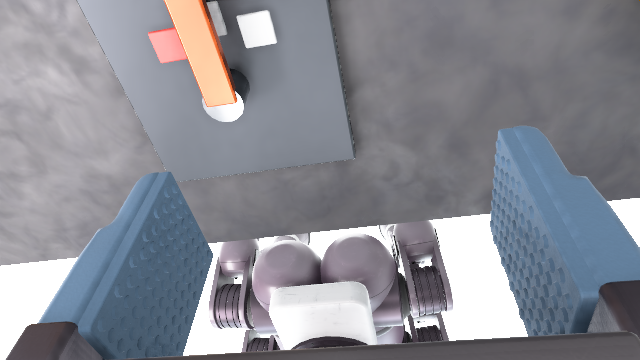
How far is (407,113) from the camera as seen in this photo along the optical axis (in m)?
0.33

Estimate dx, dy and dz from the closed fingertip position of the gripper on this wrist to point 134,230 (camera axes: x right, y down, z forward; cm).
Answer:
(-5.1, 0.6, -2.3)

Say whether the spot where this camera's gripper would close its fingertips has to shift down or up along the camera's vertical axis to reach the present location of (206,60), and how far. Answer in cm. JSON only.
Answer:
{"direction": "up", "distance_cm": 8.0}

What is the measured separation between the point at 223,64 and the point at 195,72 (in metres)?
0.02

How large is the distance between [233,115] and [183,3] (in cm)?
7.7

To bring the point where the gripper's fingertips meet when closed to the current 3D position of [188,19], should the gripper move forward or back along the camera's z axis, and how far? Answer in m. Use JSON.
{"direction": "forward", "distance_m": 0.122}

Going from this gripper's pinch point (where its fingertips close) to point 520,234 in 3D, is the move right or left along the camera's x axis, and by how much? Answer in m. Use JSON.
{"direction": "right", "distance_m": 0.042}

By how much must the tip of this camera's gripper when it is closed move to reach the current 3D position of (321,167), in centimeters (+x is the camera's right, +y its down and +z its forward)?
(-0.4, -1.7, 24.0)

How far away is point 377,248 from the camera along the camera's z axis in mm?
847

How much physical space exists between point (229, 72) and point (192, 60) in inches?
0.93

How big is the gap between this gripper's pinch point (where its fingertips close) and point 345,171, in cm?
24.3

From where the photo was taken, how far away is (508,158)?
10.6 centimetres

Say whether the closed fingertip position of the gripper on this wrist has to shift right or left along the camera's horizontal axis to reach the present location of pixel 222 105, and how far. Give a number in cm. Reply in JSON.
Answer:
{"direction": "left", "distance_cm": 7.0}

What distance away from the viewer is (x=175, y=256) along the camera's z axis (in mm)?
122

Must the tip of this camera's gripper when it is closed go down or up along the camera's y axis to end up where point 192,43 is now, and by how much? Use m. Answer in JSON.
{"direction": "up", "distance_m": 0.089}

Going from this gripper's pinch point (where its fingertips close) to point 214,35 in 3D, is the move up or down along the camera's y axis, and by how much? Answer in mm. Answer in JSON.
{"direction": "up", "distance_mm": 93}

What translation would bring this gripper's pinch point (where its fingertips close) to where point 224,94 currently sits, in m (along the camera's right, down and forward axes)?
(-0.067, -0.062, 0.152)

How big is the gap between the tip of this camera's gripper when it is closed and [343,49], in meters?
0.20

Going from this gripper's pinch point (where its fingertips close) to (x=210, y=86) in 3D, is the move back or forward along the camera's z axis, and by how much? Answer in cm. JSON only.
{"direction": "forward", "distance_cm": 14.9}

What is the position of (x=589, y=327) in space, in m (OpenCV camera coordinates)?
(0.048, 0.026, 0.077)
